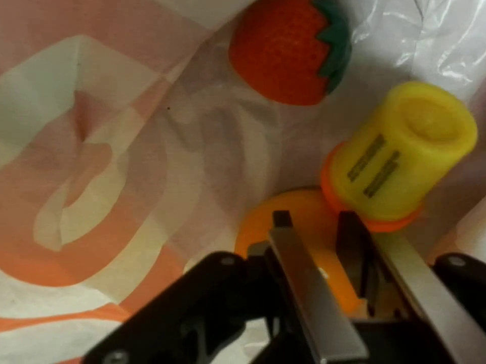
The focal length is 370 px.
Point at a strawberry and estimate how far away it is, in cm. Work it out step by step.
Pixel: (277, 56)
Edge pixels: (228, 53), (351, 53)
Size in pixels = 351 - 228 = 123 px
Physical size ~ 5.1 cm
Depth = focal length * physical size / size in pixels = 370 * 5.1 / 123 = 15.3 cm
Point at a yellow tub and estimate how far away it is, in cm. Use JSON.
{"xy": [398, 146], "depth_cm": 13.2}
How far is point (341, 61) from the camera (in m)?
0.151
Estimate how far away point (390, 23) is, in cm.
16.7
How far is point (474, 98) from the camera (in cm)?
18.2
